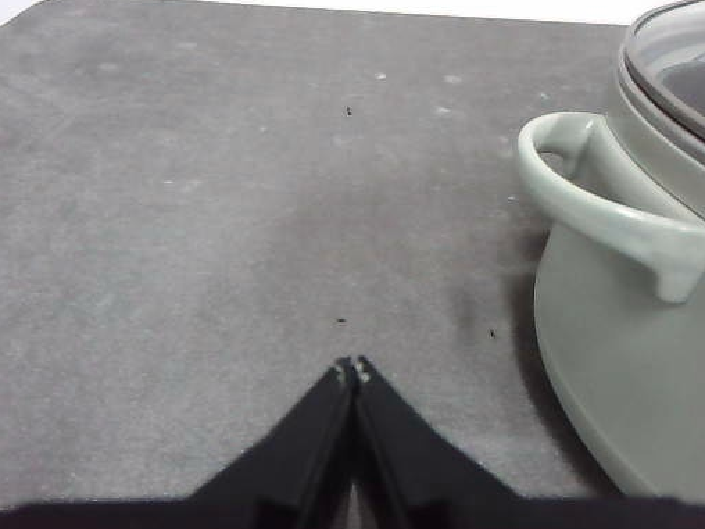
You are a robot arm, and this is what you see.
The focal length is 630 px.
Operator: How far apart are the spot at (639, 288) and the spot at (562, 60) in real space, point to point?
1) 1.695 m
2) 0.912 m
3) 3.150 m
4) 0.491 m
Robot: 4
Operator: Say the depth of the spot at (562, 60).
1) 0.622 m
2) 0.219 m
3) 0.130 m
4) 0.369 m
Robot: 1
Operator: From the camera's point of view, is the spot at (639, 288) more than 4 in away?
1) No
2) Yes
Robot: 2
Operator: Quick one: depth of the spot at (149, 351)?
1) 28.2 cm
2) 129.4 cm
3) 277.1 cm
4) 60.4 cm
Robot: 1
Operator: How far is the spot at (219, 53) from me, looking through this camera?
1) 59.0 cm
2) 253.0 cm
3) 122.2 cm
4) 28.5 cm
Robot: 1
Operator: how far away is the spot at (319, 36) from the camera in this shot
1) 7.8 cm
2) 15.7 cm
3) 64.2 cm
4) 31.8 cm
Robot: 3
